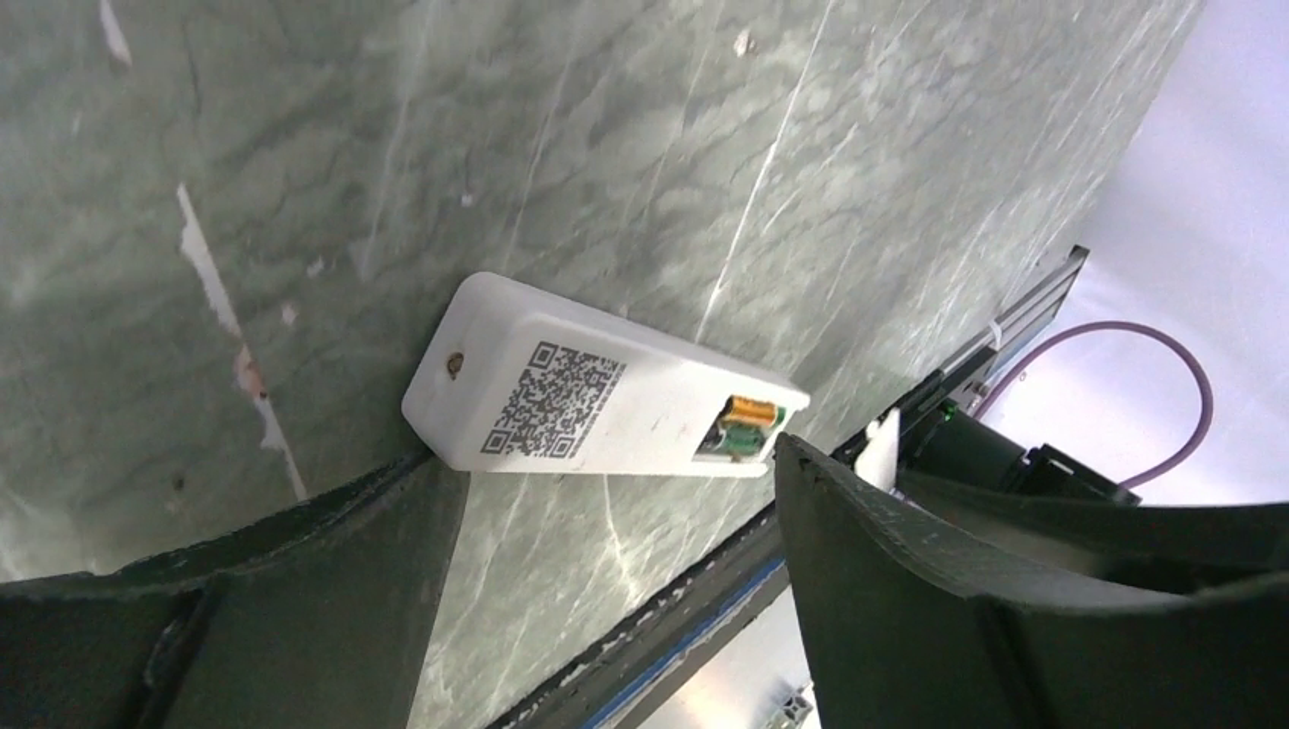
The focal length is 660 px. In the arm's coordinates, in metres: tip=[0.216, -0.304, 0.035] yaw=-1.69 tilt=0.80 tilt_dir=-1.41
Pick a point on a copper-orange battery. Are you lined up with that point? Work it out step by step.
Copper-orange battery: at (745, 410)
Going straight down, the gripper lands at: (602, 435)
Offset right in the image: about 0.052 m
Offset up in the image: about -0.025 m, ignoring height (the point only appears above the landing spot because of the viewpoint)
Image right, in the arm's axes = (cos(yaw), sin(yaw)) = (cos(-1.69), sin(-1.69)) = (-0.119, -0.993)
Image up, in the arm's axes = (-sin(yaw), cos(yaw)) = (0.993, -0.119)
Move = offset right * image right + offset up * image up = 0.052 * (-0.119, -0.993) + (-0.025) * (0.993, -0.119) = (-0.031, -0.049) m
Goal = tip + move = (0.216, -0.304) + (-0.031, -0.049) = (0.185, -0.353) m
Length of the move = sqrt((-0.031)^2 + (-0.049)^2) = 0.058 m
Lined up (within 0.02 m)? 0.058 >= 0.02, so no
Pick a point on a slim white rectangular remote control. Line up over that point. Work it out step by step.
Slim white rectangular remote control: at (557, 391)
Going straight down, the gripper lands at: (602, 435)
Offset right in the image: about -0.011 m
Offset up in the image: about 0.020 m
Image right, in the arm's axes = (cos(yaw), sin(yaw)) = (cos(-1.69), sin(-1.69)) = (-0.119, -0.993)
Image up, in the arm's axes = (-sin(yaw), cos(yaw)) = (0.993, -0.119)
Move = offset right * image right + offset up * image up = -0.011 * (-0.119, -0.993) + 0.020 * (0.993, -0.119) = (0.021, 0.009) m
Goal = tip + move = (0.216, -0.304) + (0.021, 0.009) = (0.237, -0.295) m
Length of the move = sqrt(0.021^2 + 0.009^2) = 0.023 m
Lined up already (within 0.02 m)? 0.023 >= 0.02, so no
